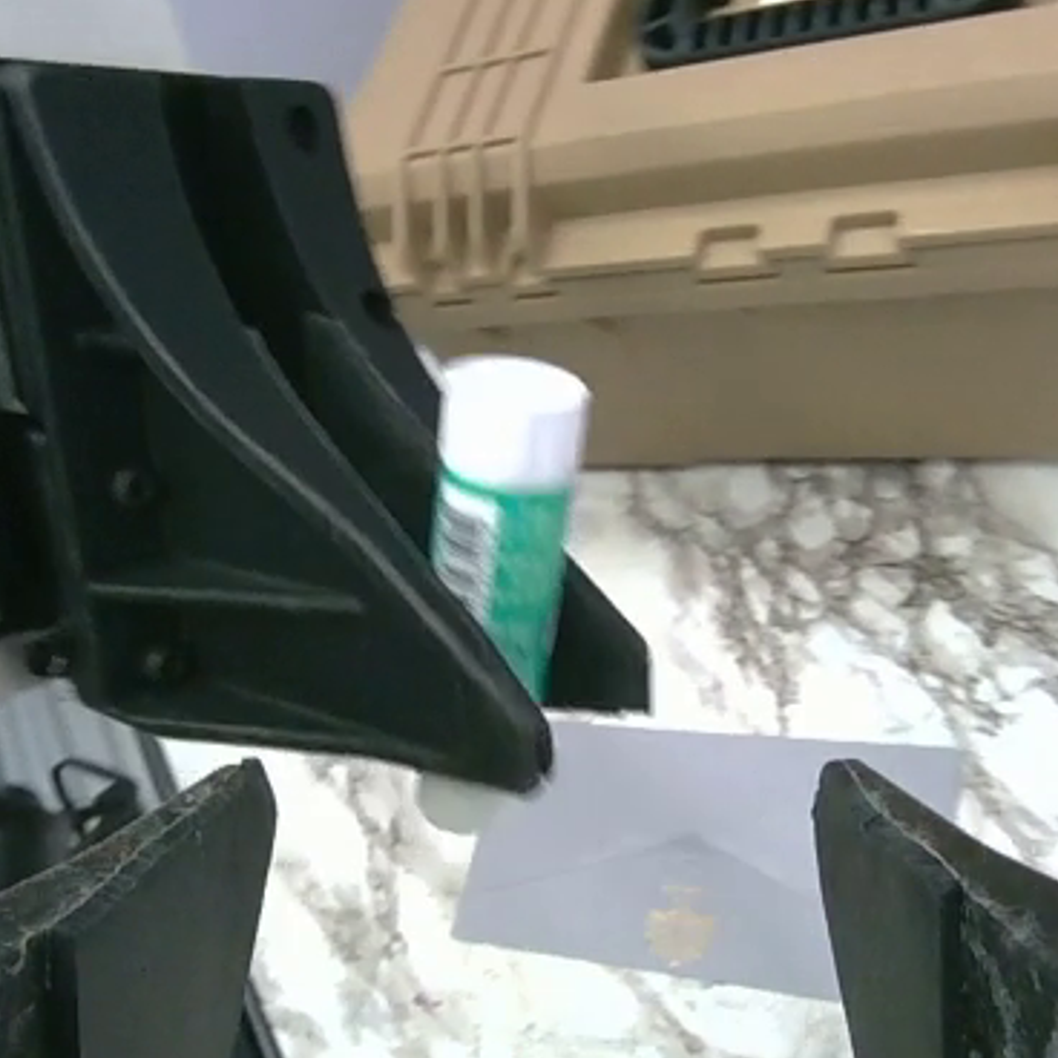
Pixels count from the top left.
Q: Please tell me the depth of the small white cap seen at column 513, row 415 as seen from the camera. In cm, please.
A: about 14.9 cm
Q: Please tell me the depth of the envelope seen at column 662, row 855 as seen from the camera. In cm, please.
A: about 50.9 cm
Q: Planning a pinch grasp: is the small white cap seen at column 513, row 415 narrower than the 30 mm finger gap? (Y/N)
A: Y
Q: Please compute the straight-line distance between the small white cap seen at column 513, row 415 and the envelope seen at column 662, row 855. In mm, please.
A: about 384 mm
